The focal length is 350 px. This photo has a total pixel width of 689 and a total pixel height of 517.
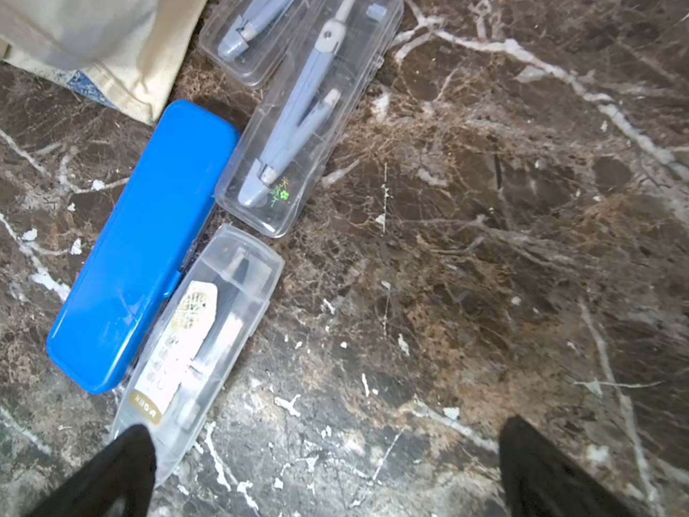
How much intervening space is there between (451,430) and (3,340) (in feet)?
0.908

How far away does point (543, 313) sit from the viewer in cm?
17.2

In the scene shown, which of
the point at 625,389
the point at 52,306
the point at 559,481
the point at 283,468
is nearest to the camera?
the point at 559,481

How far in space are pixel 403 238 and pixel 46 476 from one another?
249mm

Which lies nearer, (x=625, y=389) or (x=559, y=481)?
(x=559, y=481)

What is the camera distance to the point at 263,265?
181 mm

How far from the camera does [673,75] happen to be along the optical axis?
16.9cm

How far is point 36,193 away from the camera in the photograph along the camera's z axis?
0.732 ft

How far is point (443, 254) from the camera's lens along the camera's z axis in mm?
181

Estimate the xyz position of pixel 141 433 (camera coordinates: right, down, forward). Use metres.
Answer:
(-0.053, 0.042, 0.092)

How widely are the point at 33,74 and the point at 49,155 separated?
0.060 metres

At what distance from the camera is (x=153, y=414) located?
181mm

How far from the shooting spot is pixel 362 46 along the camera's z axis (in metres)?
0.184

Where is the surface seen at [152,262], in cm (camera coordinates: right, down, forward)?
(-10.5, 0.2, 18.8)

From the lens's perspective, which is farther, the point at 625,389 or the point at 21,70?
the point at 21,70

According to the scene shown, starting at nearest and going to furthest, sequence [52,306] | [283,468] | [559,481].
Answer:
[559,481]
[283,468]
[52,306]

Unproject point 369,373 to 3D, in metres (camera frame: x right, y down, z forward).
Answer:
(0.012, 0.053, 0.183)

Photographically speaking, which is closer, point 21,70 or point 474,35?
point 474,35

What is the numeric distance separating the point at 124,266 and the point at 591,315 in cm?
23.6

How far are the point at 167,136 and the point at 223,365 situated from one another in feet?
0.398

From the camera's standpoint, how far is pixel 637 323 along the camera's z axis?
0.166m

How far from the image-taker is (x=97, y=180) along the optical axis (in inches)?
8.51

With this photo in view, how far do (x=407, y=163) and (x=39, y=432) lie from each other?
265 mm
